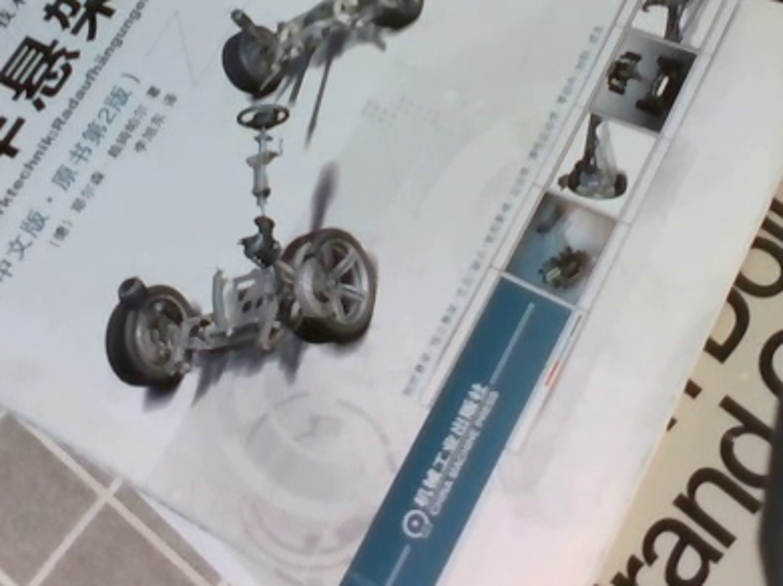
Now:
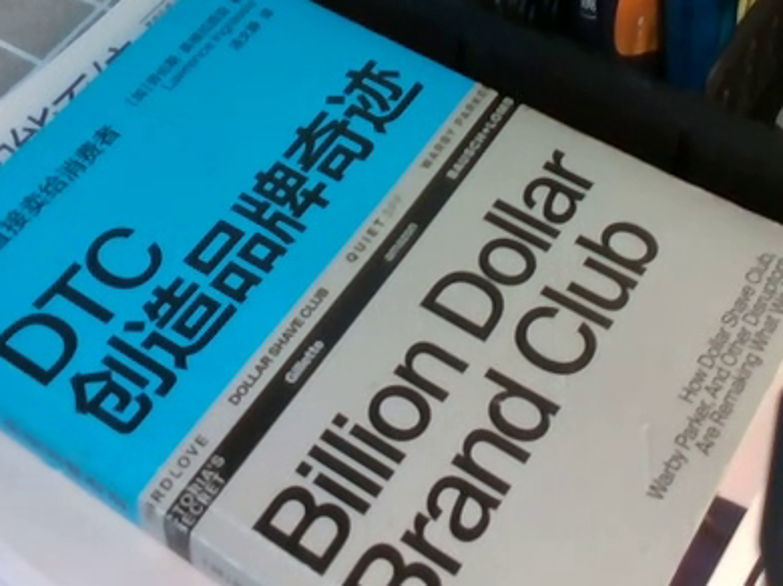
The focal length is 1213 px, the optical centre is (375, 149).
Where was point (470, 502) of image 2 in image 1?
[690, 550]
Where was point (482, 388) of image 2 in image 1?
[715, 419]
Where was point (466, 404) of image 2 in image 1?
[695, 436]
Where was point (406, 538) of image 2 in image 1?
[617, 583]
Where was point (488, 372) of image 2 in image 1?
[724, 400]
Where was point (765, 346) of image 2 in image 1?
out of view
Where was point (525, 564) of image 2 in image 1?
out of view
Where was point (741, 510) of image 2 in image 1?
out of view
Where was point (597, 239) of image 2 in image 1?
out of view
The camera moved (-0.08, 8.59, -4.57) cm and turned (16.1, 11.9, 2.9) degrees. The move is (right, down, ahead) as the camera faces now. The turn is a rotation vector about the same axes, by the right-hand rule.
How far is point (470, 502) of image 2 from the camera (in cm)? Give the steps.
In image 1: (690, 550)
Lens distortion: small
Without the rotation = (690, 550) rotated by (-16.1, -11.9, -2.9) degrees = (487, 943)
Shift in y = 943 - 502 = 441 px
Pixels from centre = 943 - 149 = 794 px
Depth = (focal length * move down - pixels from centre * move ahead) / shift = (1213 * 8.59 - 794 * (-4.57)) / 441 = (10419.67 - (-3628.58)) / 441 = 14048.25 / 441 = 31.9 cm
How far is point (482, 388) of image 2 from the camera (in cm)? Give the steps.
In image 1: (715, 419)
Lens distortion: small
Without the rotation = (715, 419) rotated by (-16.1, -11.9, -2.9) degrees = (498, 780)
Shift in y = 780 - 388 = 392 px
Pixels from centre = 780 - 149 = 631 px
Depth = (focal length * move down - pixels from centre * move ahead) / shift = (1213 * 8.59 - 631 * (-4.57)) / 392 = (10419.67 - (-2883.67)) / 392 = 13303.34 / 392 = 33.9 cm
